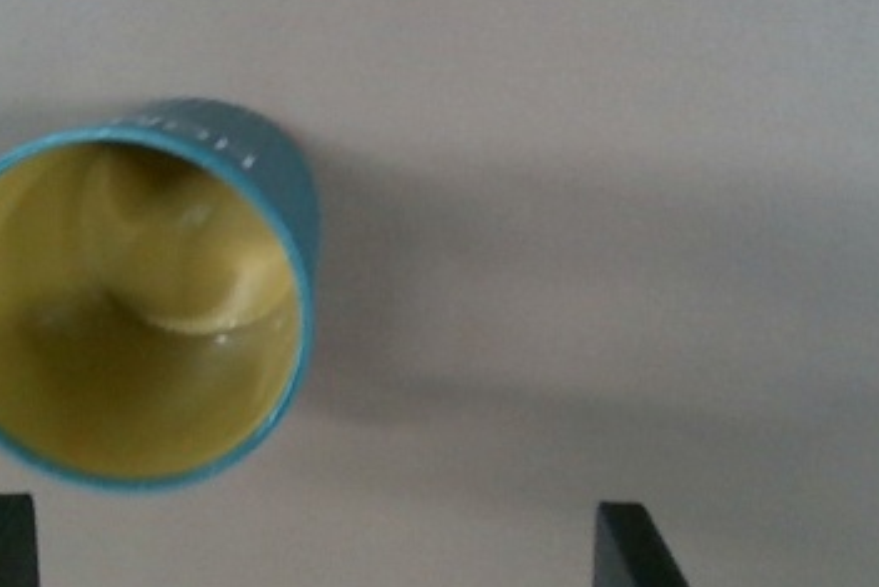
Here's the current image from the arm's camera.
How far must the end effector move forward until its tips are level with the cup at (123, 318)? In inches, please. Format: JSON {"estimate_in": 5}
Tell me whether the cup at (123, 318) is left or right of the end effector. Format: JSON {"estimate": "left"}
